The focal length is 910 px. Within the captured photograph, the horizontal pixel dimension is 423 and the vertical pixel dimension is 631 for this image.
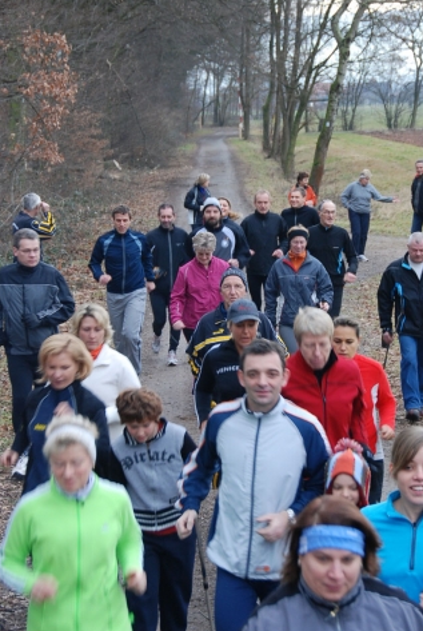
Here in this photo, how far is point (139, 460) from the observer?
5.12 m

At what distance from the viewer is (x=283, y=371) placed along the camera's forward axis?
4642mm

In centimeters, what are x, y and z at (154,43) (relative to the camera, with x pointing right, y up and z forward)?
(-225, 1065, 3526)

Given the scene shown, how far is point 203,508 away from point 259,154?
48517 millimetres

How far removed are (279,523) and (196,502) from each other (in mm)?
600

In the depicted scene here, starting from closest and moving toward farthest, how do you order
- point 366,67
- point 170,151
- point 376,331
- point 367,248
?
1. point 376,331
2. point 367,248
3. point 366,67
4. point 170,151

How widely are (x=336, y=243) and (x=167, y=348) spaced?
3202 millimetres

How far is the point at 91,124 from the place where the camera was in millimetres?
26487

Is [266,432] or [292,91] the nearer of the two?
[266,432]

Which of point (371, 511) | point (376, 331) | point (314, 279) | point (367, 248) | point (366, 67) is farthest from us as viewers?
point (366, 67)

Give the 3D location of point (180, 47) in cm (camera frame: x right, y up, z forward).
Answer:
(-119, 1041, 3497)

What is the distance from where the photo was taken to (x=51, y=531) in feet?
13.1

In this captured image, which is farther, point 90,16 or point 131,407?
point 90,16

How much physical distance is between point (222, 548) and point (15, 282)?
4217 millimetres

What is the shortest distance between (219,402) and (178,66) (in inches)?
1628

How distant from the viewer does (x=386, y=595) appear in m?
3.00

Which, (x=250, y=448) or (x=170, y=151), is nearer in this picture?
(x=250, y=448)

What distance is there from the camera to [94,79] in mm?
26583

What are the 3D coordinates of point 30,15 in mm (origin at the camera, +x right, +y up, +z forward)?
(-3737, 6181, 18592)

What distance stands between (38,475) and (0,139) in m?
14.0

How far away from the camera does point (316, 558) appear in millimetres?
2913

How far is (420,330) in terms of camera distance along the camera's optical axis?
9.86m

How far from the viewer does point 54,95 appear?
18759 mm
